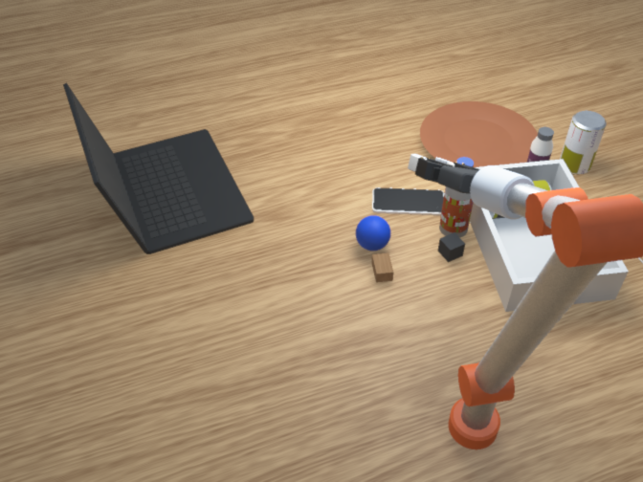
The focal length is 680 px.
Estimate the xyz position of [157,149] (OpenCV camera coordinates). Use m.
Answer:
(-0.359, -0.200, 1.499)

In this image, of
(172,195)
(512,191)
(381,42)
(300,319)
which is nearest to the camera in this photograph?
(512,191)

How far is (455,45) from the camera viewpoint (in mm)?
1806

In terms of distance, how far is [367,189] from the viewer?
1418 millimetres

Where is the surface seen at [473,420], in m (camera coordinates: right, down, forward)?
(0.218, 0.259, 0.986)

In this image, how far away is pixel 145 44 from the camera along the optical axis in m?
1.831

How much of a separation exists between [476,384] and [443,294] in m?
0.320

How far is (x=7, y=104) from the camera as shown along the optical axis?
1.646 m

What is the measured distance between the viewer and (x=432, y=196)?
1389 mm

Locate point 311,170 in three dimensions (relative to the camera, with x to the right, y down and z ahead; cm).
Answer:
(-2.2, -15.0, 146.3)

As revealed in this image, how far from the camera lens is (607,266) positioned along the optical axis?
1205 mm

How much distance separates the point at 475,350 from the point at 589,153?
0.531m

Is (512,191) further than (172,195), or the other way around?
(172,195)

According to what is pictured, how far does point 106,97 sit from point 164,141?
0.257m

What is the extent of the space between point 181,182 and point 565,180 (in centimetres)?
77.3

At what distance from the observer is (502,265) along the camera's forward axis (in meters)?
1.183

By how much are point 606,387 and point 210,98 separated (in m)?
1.084

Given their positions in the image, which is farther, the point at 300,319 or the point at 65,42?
the point at 65,42

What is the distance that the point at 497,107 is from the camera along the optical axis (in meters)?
1.588

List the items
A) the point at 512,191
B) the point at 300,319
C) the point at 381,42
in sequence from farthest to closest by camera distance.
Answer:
the point at 381,42 > the point at 300,319 > the point at 512,191

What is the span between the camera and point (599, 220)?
1.839ft

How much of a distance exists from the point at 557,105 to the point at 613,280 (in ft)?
1.945
